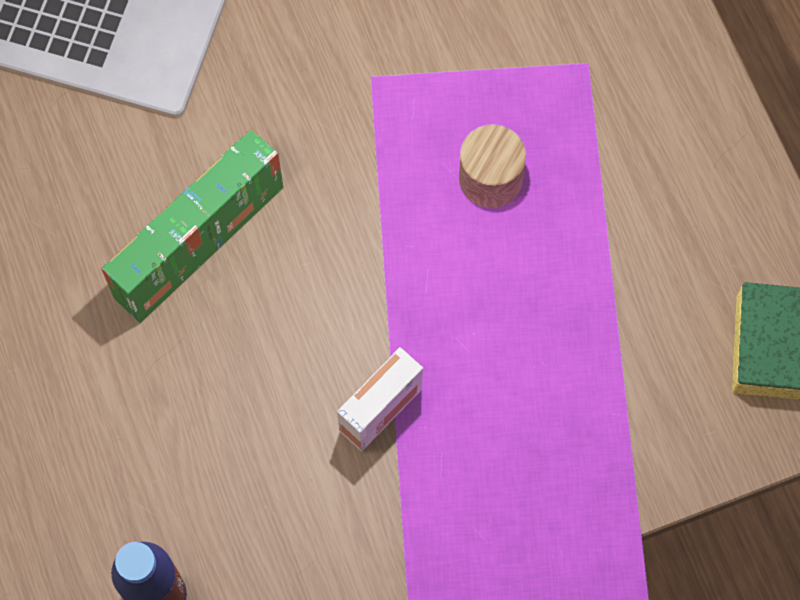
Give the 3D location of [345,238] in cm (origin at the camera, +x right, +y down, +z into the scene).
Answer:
(-4.9, -5.6, 173.8)

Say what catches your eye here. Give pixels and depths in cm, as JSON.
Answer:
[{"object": "cylinder", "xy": [491, 166], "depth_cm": 169.8}]

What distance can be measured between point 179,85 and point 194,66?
0.02 meters

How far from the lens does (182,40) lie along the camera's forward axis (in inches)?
70.44

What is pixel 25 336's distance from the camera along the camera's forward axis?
1708 mm

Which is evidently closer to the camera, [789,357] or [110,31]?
[789,357]

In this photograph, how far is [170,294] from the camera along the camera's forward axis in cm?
171.9

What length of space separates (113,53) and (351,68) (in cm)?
22.2

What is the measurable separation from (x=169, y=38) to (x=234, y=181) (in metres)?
0.20

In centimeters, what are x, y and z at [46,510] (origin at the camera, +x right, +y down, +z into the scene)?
(-30.6, 18.2, 165.7)

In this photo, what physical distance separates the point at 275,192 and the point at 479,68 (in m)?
0.23

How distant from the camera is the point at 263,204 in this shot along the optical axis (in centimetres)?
174.3

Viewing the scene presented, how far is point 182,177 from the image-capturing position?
175.8 centimetres

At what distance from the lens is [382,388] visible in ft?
5.32

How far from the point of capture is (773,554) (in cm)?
243.7

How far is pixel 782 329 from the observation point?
1.67 meters

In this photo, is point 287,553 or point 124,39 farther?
point 124,39
